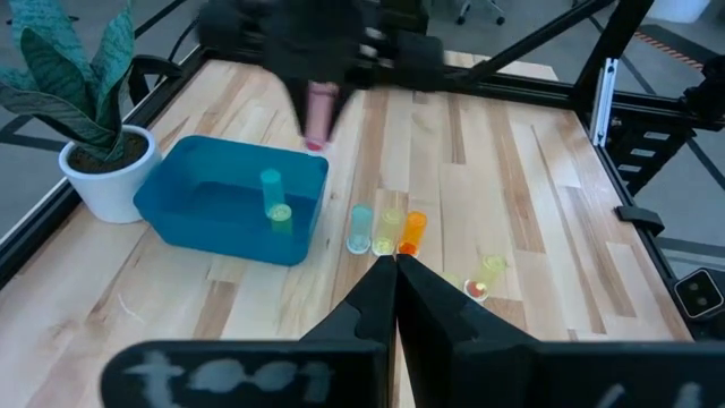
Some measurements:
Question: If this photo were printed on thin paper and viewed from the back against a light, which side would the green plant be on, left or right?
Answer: right

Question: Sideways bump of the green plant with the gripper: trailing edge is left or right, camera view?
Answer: right

